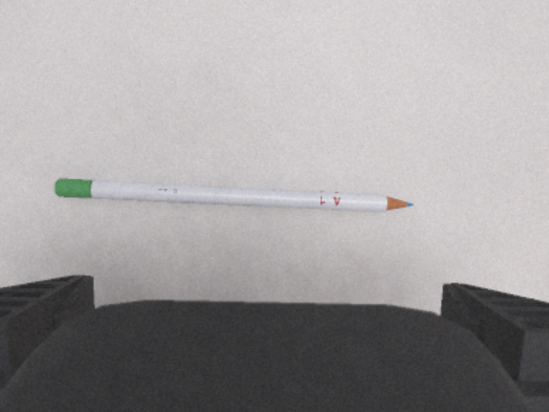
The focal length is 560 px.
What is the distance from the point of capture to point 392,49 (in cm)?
21.6

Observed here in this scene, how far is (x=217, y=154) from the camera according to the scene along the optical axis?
225mm

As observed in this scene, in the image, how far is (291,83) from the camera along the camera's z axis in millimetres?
218

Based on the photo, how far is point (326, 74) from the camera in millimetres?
217

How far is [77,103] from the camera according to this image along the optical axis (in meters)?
0.217

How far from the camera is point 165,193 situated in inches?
8.70

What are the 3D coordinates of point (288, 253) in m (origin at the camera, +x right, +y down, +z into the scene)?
(0.006, 0.020, 0.237)

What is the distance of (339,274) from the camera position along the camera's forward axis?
24.1cm

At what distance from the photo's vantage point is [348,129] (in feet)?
0.734

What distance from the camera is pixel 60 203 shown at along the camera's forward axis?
0.749ft
